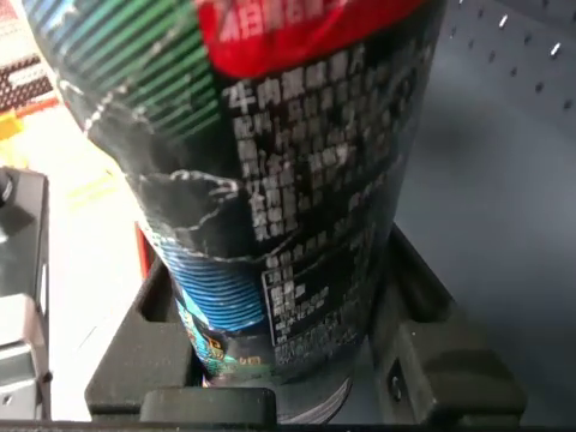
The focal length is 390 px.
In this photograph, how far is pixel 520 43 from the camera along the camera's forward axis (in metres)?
0.280

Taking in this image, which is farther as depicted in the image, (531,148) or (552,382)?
(531,148)

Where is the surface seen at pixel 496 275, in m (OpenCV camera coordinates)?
(0.111, 0.032, 0.220)

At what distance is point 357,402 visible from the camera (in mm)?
188

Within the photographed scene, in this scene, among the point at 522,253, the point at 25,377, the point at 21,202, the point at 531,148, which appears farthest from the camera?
the point at 21,202

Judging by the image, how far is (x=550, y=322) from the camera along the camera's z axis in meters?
0.202

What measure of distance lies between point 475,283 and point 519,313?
0.077ft

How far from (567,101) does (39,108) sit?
70.4 cm

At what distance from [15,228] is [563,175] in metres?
0.513

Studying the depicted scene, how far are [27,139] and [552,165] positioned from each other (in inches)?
27.14

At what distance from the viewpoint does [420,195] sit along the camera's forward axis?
0.258 m

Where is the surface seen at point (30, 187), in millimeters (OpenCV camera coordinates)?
(-323, -35, 462)

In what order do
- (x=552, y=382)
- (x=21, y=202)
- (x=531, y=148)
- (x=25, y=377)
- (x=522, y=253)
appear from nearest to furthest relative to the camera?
(x=552, y=382) → (x=522, y=253) → (x=531, y=148) → (x=25, y=377) → (x=21, y=202)

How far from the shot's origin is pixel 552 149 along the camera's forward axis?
0.884 feet

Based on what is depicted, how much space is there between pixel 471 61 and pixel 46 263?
46.7 centimetres

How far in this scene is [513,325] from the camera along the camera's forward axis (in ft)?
0.665

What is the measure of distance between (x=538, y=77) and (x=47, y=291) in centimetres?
48.3

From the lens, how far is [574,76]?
0.255 meters

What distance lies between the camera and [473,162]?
0.273 metres

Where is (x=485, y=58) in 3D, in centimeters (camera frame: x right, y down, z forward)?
(14.9, -12.0, 30.7)

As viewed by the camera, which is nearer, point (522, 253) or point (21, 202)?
point (522, 253)

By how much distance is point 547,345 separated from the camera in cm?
19.6

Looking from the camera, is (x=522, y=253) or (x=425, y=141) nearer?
(x=522, y=253)
